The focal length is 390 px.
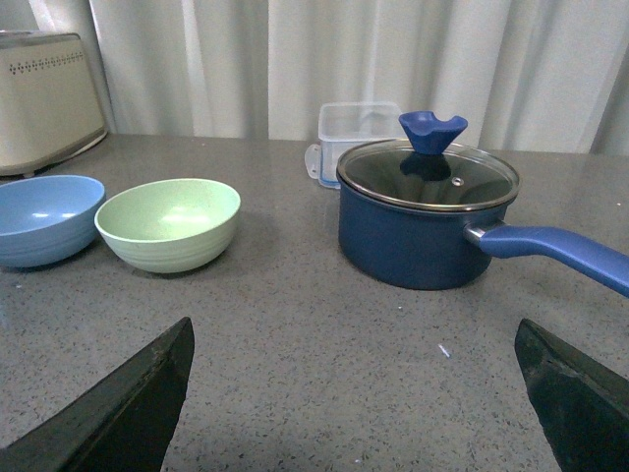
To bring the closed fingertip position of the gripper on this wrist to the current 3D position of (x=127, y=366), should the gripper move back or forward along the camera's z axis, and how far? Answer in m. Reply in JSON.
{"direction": "back", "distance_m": 0.021}

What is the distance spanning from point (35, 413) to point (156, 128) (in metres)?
0.637

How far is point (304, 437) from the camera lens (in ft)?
0.775

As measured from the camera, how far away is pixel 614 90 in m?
0.668

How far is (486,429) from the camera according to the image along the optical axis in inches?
9.50

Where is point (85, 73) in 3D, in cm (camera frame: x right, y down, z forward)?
(-40.2, -29.3, 67.7)

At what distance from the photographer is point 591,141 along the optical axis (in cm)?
69.8

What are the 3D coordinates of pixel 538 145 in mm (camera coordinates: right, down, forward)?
(408, -175, 710)

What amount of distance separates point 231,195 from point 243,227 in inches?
2.29

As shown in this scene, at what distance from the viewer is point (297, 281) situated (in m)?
0.370

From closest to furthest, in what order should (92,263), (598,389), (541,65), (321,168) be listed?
(598,389), (92,263), (321,168), (541,65)

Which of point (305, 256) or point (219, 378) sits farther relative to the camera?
point (305, 256)

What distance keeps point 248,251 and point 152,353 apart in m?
0.333

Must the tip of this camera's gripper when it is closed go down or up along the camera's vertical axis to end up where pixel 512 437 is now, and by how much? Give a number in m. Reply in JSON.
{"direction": "down", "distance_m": 0.098}

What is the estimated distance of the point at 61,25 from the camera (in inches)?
26.21

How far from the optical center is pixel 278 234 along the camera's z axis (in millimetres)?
446

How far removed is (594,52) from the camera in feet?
2.033

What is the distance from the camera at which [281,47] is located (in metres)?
0.662

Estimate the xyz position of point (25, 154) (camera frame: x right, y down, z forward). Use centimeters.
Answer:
(-42.5, -12.6, 56.8)

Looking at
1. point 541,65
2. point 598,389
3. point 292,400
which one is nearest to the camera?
point 598,389

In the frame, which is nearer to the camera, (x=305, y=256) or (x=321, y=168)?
(x=305, y=256)

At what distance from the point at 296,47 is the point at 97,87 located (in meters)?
0.382

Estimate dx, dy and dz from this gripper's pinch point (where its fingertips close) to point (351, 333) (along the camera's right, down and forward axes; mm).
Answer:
(21, 51, 211)

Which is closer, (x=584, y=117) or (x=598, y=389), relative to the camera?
(x=598, y=389)

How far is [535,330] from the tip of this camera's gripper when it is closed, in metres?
0.046

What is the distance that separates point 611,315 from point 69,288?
0.483 m

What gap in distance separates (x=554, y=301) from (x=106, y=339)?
382 mm
